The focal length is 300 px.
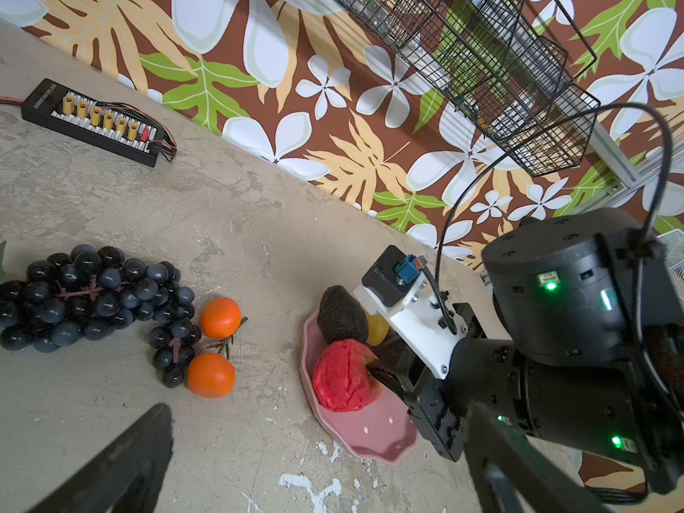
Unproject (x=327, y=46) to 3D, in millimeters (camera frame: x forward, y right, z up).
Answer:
(489, -27, 325)

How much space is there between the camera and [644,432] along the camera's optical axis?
15.6 cm

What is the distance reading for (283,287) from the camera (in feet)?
1.36

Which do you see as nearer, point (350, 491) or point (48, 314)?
point (48, 314)

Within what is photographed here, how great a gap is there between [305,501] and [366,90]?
57.1cm

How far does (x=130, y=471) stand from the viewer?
70 millimetres

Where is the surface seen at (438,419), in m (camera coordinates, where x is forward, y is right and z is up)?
(0.226, 0.069, -0.111)

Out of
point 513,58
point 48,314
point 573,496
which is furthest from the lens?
point 513,58

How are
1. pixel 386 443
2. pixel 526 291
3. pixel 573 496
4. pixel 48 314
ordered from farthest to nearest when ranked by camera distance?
pixel 386 443 → pixel 48 314 → pixel 526 291 → pixel 573 496

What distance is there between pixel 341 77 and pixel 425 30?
145 millimetres

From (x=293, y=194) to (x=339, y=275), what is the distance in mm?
173

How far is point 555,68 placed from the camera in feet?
1.73

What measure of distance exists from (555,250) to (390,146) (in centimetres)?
52.4

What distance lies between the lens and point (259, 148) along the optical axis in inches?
23.41

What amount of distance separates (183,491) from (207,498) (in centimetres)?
2.1

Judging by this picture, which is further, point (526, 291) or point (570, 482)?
point (526, 291)

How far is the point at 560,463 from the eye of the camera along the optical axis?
59.5 cm

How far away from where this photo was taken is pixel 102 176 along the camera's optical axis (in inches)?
13.23

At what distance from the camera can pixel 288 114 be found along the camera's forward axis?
1.826ft

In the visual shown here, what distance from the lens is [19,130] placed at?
304 millimetres

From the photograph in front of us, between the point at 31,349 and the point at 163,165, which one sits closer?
the point at 31,349

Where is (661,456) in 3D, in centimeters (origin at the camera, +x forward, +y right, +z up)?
(15.5, 15.1, -8.9)

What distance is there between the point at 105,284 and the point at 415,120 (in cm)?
56.7
